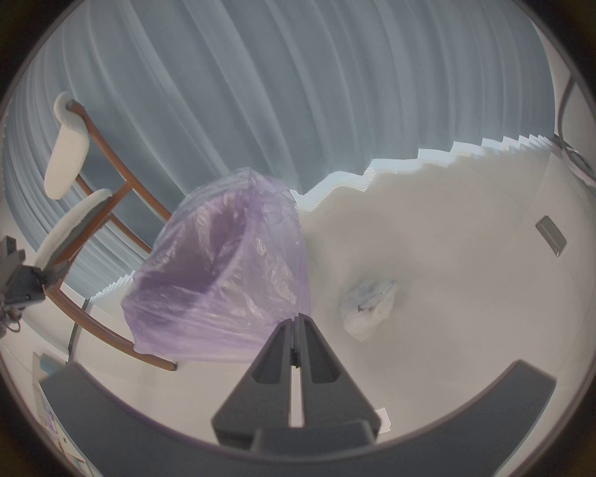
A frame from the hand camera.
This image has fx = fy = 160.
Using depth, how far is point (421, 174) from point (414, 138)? about 5.3 in
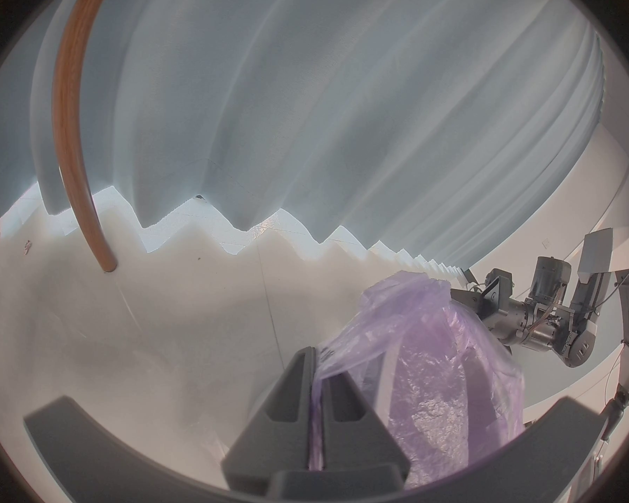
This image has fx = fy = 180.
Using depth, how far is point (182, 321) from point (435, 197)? about 29.2 in
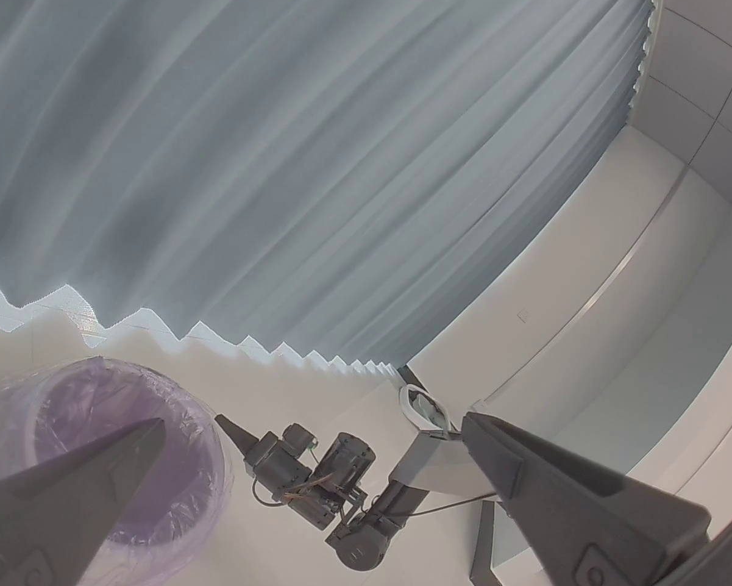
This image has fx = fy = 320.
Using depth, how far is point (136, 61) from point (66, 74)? about 4.4 in
